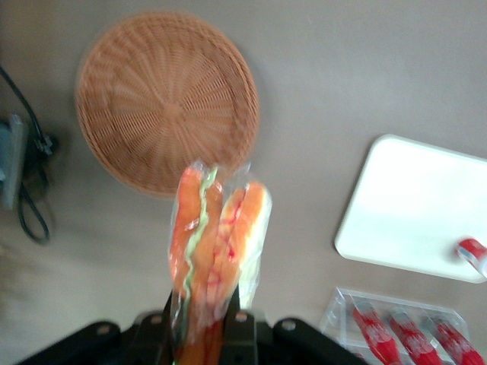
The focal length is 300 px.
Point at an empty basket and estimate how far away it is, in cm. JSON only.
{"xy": [166, 99], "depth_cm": 50.9}
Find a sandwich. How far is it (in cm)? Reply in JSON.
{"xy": [217, 252], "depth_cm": 14.8}
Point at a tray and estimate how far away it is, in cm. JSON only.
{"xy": [415, 209], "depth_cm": 61.0}
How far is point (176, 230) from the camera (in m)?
0.156
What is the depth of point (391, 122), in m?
0.550
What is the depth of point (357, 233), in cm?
62.1
